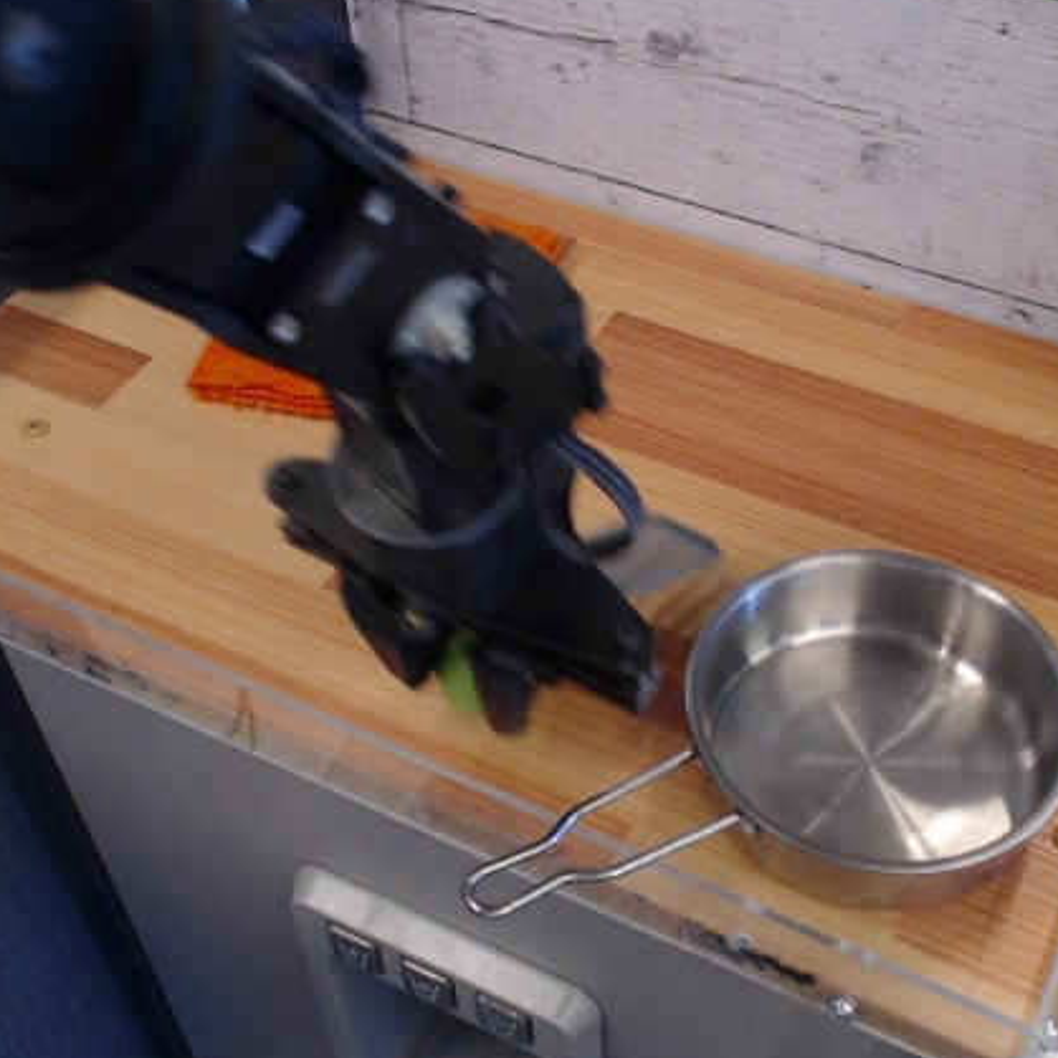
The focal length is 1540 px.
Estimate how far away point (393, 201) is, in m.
0.22
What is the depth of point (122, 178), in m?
0.17
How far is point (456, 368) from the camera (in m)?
0.26
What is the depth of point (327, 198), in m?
0.22
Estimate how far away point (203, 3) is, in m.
0.18
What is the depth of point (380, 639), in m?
0.38
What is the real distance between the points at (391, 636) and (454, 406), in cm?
12.6
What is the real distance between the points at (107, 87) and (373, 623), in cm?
21.6
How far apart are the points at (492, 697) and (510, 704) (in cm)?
0.5
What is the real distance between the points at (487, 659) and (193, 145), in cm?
20.1
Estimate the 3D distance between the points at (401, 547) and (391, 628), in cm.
7.0
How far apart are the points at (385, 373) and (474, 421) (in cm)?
2.8
